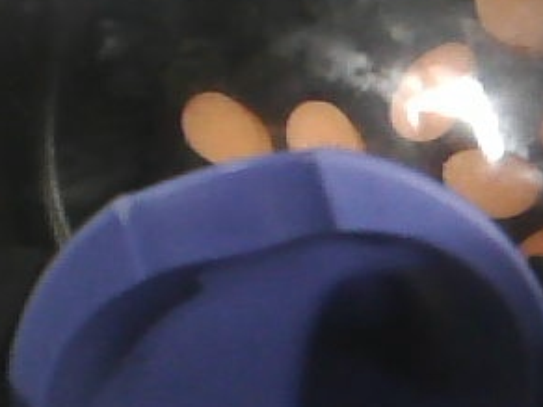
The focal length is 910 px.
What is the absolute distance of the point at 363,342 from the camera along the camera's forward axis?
9.7 centimetres

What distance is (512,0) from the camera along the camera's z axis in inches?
8.32

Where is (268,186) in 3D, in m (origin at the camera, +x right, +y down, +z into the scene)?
(0.000, -0.002, 0.085)

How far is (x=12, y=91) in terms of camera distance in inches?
8.39

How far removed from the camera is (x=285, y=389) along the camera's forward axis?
0.318 ft

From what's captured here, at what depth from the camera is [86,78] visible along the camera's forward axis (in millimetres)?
221

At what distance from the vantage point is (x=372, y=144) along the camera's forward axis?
0.23 meters

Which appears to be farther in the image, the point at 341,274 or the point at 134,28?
the point at 134,28

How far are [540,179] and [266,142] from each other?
0.226 ft

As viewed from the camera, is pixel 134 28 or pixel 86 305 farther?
pixel 134 28

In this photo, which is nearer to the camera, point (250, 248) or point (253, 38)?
point (250, 248)

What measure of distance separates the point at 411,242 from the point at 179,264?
0.88 inches

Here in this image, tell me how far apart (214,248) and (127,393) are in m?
0.02

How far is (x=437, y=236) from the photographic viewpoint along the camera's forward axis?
88 mm

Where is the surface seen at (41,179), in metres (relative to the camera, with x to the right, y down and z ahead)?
(-0.056, -0.006, 0.225)

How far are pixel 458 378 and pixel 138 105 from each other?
0.488ft

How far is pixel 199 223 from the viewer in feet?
0.28

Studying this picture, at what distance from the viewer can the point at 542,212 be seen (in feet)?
0.75

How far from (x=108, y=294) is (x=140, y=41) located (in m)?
0.14

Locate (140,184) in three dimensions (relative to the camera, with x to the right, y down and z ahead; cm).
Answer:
(-3.4, -0.5, 23.7)
